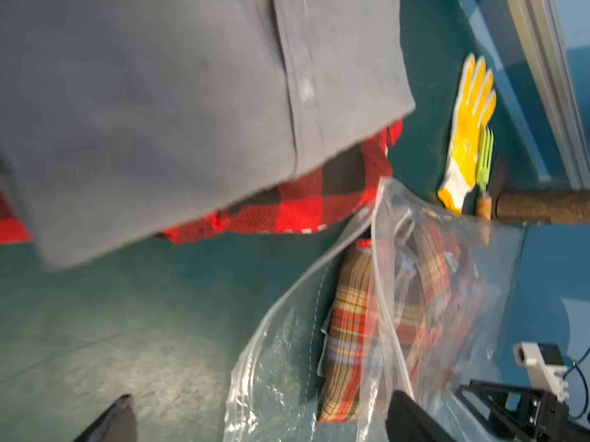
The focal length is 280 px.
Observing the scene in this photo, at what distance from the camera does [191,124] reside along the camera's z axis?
0.124 m

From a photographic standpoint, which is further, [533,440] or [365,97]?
[533,440]

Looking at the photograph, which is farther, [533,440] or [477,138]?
[477,138]

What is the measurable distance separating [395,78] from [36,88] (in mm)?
214

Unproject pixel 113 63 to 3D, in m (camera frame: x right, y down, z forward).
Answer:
(-0.073, -0.059, 0.106)

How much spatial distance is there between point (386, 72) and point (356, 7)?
4.5 centimetres

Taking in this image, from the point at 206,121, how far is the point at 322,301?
230 mm

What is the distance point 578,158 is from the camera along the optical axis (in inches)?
23.22

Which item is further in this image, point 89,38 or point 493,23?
point 493,23

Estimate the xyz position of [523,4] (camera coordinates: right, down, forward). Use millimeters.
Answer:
(271, -244, 374)

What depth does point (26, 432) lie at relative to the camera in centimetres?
15.3

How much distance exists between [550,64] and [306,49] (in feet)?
1.504

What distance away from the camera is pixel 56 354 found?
15.9cm

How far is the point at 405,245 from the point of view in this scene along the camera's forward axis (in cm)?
32.7

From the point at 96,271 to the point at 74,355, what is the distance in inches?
2.06

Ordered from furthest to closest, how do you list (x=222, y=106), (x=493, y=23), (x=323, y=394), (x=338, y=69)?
(x=493, y=23) → (x=323, y=394) → (x=338, y=69) → (x=222, y=106)

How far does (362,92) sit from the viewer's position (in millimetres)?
193

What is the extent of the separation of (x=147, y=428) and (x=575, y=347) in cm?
84.6

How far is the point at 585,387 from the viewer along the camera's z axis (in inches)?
25.59

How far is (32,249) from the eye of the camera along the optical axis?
0.147 m

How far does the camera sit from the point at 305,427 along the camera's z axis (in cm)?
31.2

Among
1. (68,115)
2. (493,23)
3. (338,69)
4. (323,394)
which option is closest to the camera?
(68,115)

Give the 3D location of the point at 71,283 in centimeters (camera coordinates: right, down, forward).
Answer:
(-14.1, 3.7, 16.1)
